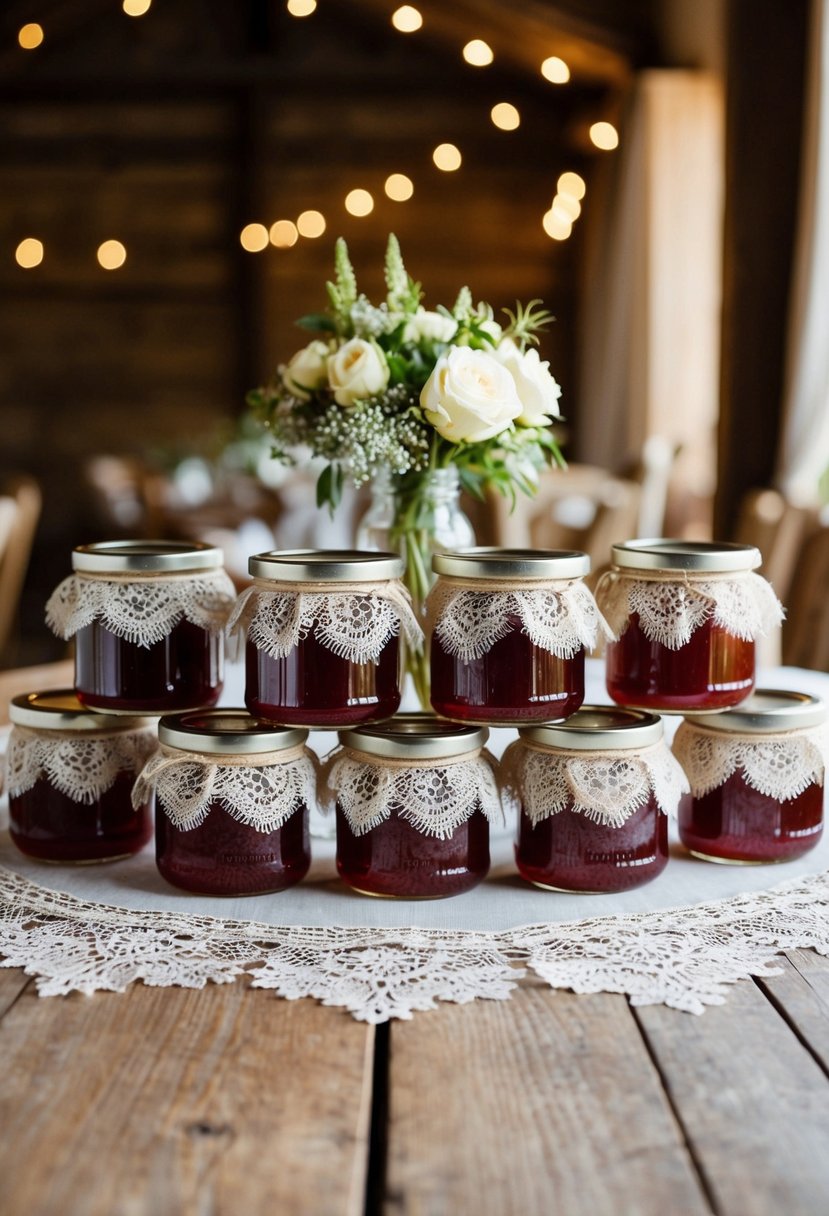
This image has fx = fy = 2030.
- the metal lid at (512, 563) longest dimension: 79 mm
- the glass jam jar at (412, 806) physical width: 80 mm
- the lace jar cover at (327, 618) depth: 1012 mm
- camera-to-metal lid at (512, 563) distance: 1014 mm
